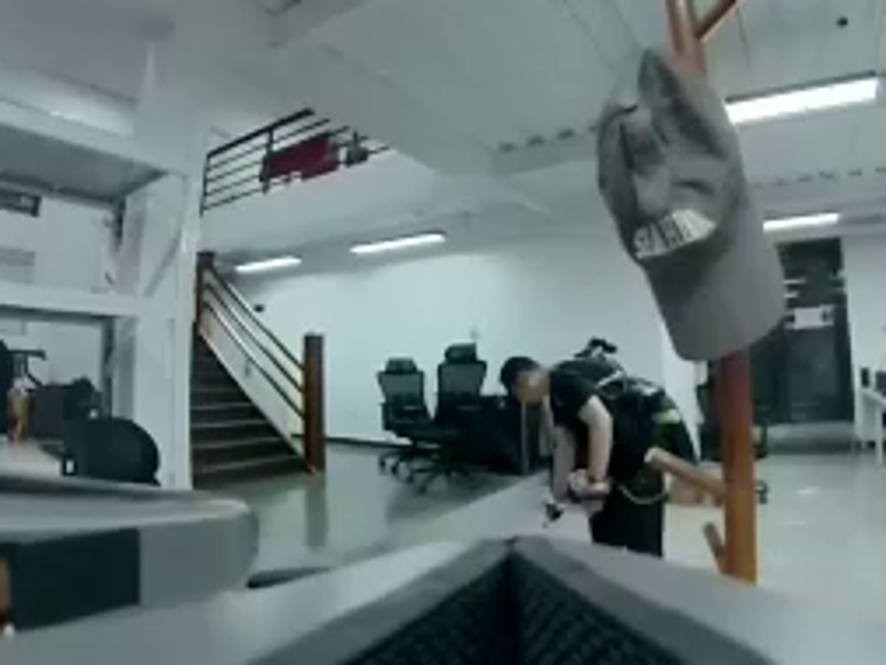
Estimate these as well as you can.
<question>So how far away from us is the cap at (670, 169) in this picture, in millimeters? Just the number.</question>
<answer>422</answer>
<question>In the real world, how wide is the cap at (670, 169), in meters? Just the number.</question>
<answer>0.115</answer>
